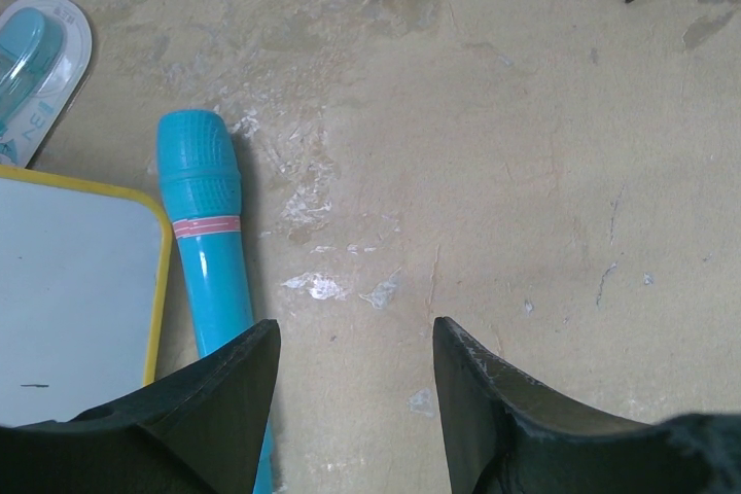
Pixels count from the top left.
Suppose the robot spins its wrist half a turn around the camera's viewing axis. Would the packaged correction tape seen at (5, 98) then appear left or right of the blue microphone seen at (199, 175)?
Answer: Right.
Suppose a robot labels objects in order along a horizontal pass, and the packaged correction tape seen at (5, 98) gets a later label than the blue microphone seen at (199, 175). Did it start at the left or right?
Answer: Right.
Does a band rising from the image's bottom edge touch the packaged correction tape seen at (5, 98) before it touches the blue microphone seen at (199, 175)?
Answer: No.
